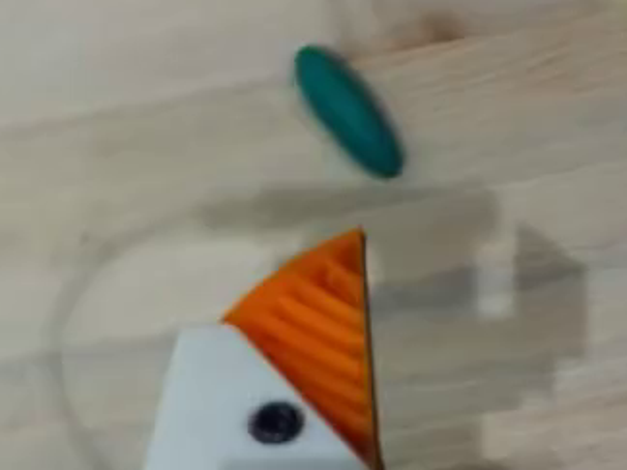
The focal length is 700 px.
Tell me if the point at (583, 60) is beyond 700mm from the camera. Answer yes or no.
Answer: No
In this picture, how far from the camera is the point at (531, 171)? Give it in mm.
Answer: 457mm
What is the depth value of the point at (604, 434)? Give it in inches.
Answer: 16.6in
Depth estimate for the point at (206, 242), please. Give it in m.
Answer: 0.448m
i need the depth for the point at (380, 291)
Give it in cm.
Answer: 44.1cm
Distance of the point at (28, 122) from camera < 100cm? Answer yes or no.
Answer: Yes
